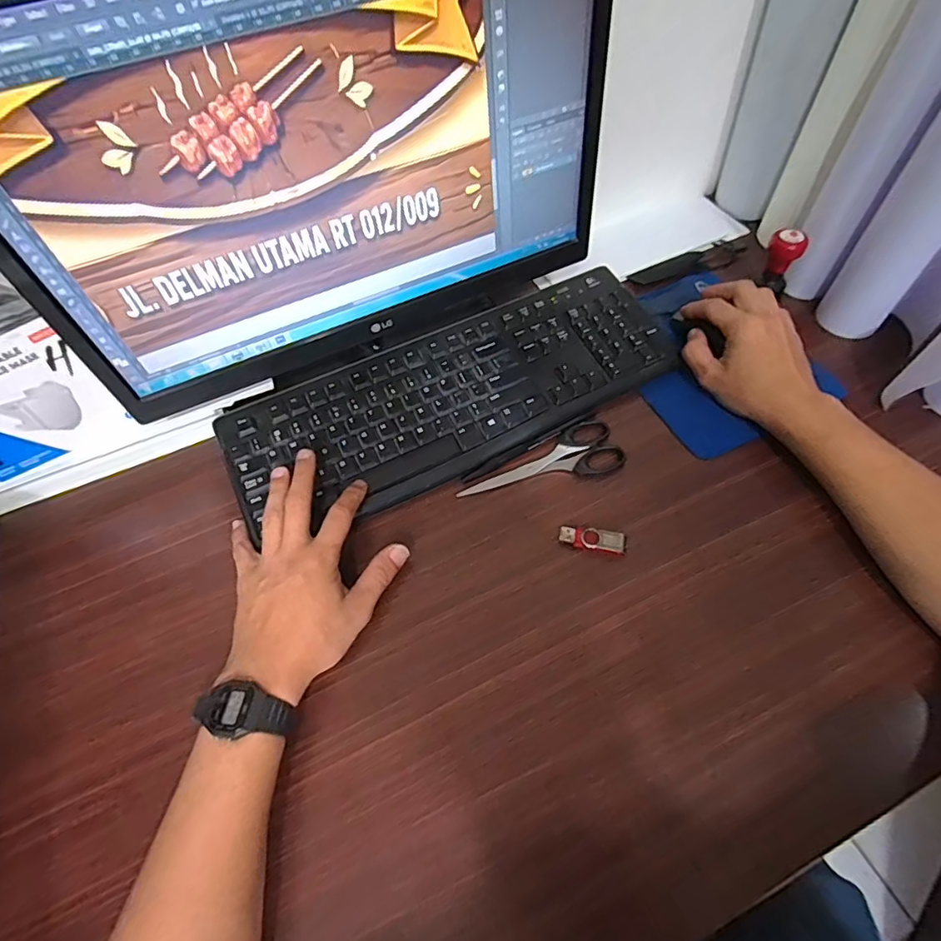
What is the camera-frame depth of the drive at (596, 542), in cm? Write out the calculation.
Opposite edges: (557, 535), (626, 544)
Real span across the line of sight ≈ 5.7 cm
Span in the image = √((626 − 557)² + (544 − 535)²) = 70 px
Focal length ≈ 520 px
Distance from the camera = focal length × real span / span in the image = 520 × 5.7 / 70 = 42.3 cm
